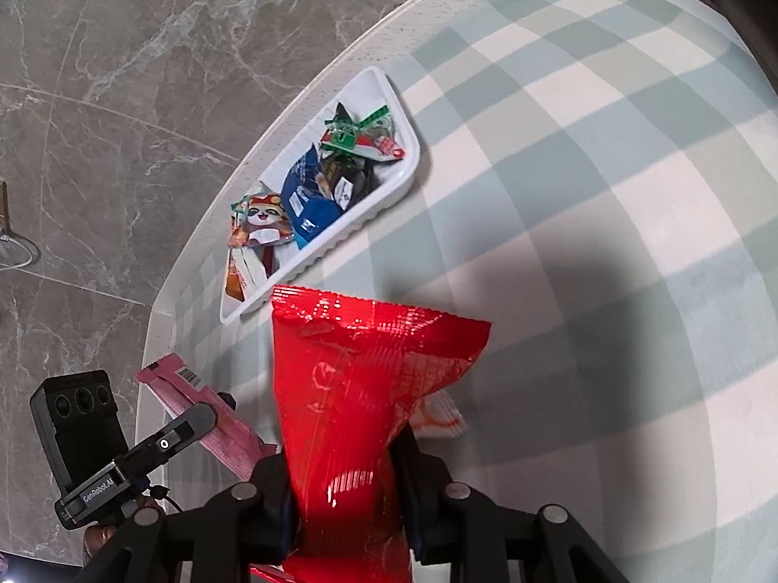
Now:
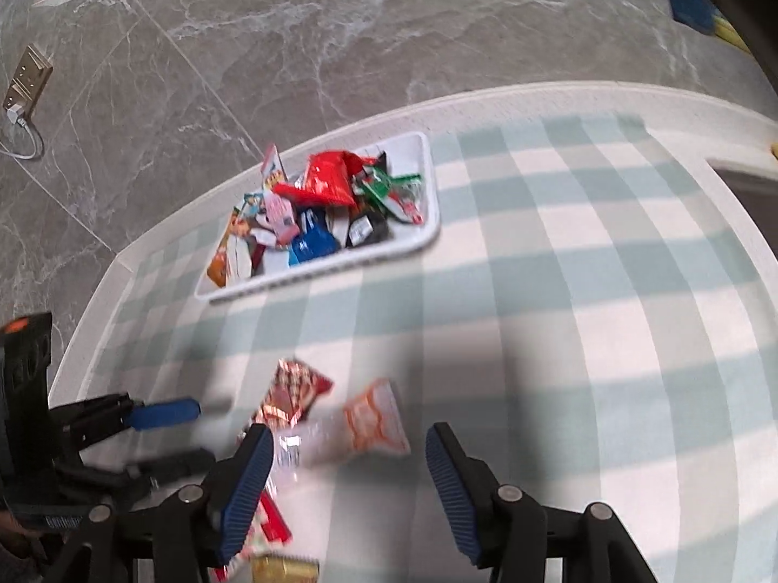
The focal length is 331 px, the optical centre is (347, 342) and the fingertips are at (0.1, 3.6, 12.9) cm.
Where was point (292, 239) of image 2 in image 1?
[293, 225]
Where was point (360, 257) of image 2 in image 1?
[358, 217]
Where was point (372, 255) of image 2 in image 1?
[368, 211]
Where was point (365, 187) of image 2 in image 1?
[330, 147]
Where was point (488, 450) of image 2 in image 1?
[559, 401]
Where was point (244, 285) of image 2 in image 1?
[260, 290]
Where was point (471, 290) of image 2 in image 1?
[486, 207]
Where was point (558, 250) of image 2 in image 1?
[566, 125]
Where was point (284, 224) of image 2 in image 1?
[277, 216]
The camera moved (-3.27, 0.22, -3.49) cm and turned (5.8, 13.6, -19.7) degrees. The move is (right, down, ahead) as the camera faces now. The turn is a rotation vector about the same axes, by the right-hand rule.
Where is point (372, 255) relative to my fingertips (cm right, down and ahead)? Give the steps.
Match in image 1: (368, 211)
Lens distortion: small
Without the rotation = (368, 211) rotated by (-5.8, -13.6, 19.7) degrees = (327, 249)
Parallax in x = 327 - 372 = -45 px
Pixels from centre = 327 - 347 = -20 px
Depth = (focal length · move right - pixels from centre · move ahead) / parallax = (331 · (-3.27) - (-20) · (-3.49)) / (-45) = (-1082.37 - 69.8) / (-45) = -1152.17 / (-45) = 25.6 cm
Right of the camera ≈ 1.9 cm
Down from the camera ≈ -6.9 cm
From the fingertips = (right, down, depth) - fingertips = (1.9, -6.9, 25.6) - (0.1, 3.6, 12.9) = (1.8, -10.5, 12.7) cm
Between the fingers? no
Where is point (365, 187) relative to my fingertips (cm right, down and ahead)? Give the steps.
Match in image 1: (330, 147)
Lens distortion: too large to triangulate
Depth by eye ≈ 26.8 cm
Right of the camera ≈ 1.5 cm
Down from the camera ≈ -13.7 cm
From the fingertips = (right, down, depth) - fingertips = (1.5, -13.7, 26.8) - (0.1, 3.6, 12.9) = (1.4, -17.3, 13.9) cm
Between the fingers? no
